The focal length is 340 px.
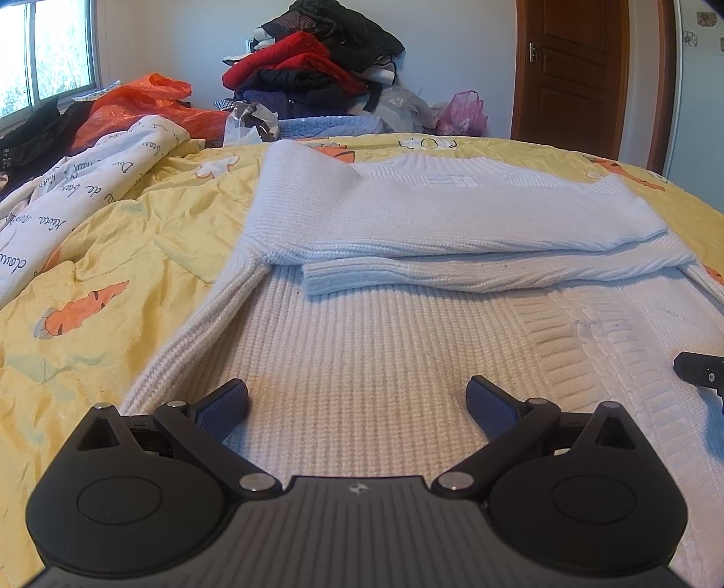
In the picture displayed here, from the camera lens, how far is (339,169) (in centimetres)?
29.3

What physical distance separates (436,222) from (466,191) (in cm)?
9.4

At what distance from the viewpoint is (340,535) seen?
46 millimetres

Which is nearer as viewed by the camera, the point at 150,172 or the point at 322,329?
the point at 322,329

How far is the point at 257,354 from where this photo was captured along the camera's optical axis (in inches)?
6.21

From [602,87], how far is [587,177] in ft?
6.911

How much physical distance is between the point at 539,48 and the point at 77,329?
2.451 meters

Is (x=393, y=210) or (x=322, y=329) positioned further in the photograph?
(x=393, y=210)

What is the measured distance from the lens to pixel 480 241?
208mm

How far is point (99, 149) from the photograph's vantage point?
1.233 feet

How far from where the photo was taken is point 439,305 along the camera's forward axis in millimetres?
184

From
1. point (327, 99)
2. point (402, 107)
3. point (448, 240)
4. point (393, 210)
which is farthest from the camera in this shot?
point (402, 107)

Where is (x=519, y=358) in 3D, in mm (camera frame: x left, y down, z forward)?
(-80, 28, 150)

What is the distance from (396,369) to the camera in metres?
0.150

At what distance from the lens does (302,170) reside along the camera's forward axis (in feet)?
0.882

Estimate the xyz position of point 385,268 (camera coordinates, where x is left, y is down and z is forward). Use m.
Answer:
(-0.017, -0.018, 0.196)

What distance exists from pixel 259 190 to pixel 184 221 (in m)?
0.088
